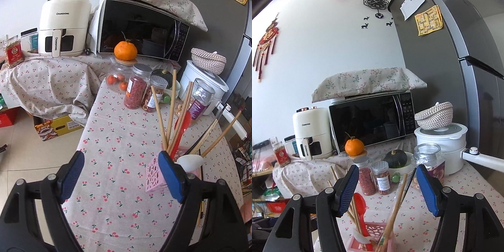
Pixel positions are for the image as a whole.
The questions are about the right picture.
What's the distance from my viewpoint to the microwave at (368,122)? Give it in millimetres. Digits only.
598
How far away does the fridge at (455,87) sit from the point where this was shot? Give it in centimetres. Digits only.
50.4
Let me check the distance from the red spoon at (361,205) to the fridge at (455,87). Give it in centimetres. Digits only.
64.4
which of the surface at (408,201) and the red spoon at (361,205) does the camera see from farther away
surface at (408,201)
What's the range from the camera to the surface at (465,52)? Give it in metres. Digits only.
0.367
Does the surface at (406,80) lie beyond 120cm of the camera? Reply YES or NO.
NO.
